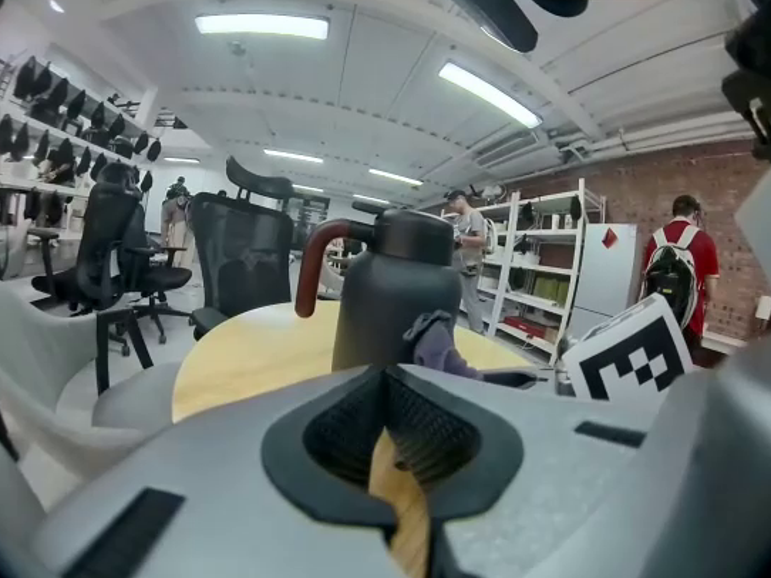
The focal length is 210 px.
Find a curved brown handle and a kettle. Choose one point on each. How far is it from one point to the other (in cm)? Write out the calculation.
Curved brown handle: pixel (326, 232), depth ≈ 21.1 cm
Kettle: pixel (403, 278), depth ≈ 18.7 cm
Difference in the image plane ≈ 8.7 cm
Depth difference = 21.1 − 18.7 = 2.4 cm
Straight-line distance = √(difference in the image plane² + depth difference²) = √(8.7² + 2.4²) = 9.0 cm
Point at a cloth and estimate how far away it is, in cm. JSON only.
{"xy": [431, 330], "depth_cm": 17.8}
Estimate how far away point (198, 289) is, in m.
2.27
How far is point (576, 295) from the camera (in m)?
1.75
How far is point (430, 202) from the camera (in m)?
5.24
